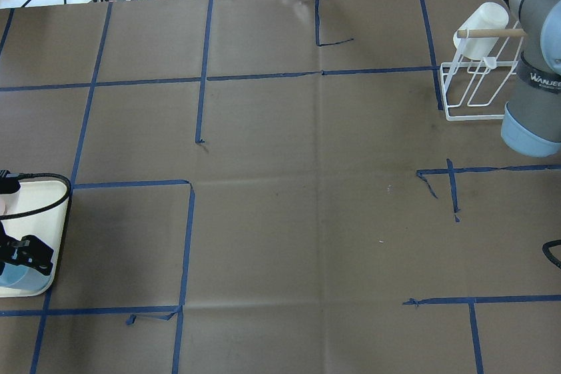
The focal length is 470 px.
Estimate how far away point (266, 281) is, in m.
0.805
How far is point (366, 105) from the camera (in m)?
0.943
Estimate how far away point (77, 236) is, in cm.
86.3
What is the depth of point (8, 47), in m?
1.062
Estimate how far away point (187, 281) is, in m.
0.815
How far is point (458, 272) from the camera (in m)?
0.795
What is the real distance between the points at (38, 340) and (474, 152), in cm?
84.7
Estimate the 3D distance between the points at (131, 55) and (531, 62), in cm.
84.2
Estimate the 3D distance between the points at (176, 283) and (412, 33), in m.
0.708
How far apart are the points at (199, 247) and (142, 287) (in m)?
0.118
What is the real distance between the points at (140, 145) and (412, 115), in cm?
55.2
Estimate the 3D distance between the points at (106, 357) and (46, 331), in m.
0.124
